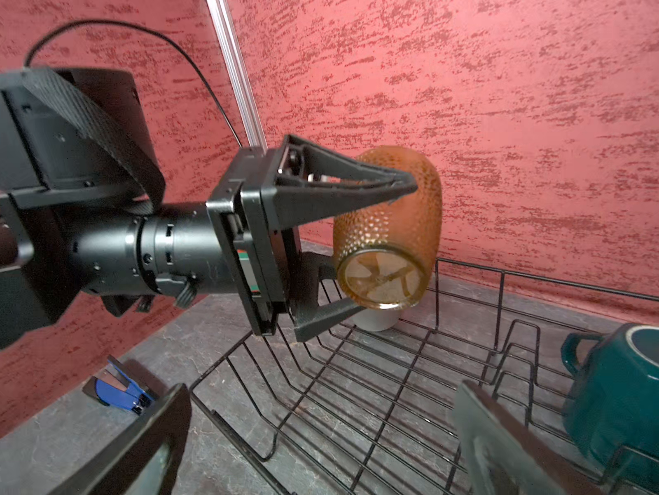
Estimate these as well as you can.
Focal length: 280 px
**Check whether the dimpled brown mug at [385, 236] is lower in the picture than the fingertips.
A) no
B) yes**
A

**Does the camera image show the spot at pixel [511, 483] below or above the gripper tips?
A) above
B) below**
B

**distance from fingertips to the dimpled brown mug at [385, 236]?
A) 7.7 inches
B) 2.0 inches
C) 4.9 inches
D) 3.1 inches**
D

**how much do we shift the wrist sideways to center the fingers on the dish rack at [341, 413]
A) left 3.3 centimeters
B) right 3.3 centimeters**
B

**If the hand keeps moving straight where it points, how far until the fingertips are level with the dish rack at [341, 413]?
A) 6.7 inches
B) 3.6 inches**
A

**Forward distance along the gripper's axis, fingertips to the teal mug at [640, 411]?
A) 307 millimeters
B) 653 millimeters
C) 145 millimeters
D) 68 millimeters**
D

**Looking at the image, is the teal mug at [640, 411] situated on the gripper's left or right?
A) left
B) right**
B

